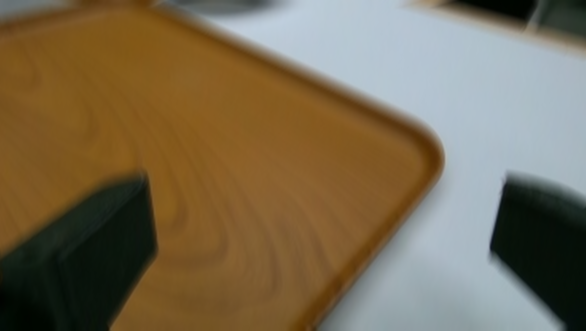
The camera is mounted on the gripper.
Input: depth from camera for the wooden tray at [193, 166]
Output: Approximately 216 millimetres.
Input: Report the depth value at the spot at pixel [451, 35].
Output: Approximately 358 millimetres.
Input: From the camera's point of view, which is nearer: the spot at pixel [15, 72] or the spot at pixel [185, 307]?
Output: The spot at pixel [185, 307].
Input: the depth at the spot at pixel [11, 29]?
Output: Approximately 320 millimetres.
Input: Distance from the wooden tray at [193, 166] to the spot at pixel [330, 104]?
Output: Approximately 114 millimetres.
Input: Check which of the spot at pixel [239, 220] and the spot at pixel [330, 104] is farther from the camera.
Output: The spot at pixel [330, 104].
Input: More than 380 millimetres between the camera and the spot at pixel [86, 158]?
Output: No.
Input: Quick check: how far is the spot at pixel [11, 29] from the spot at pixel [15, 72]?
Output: Approximately 78 millimetres.
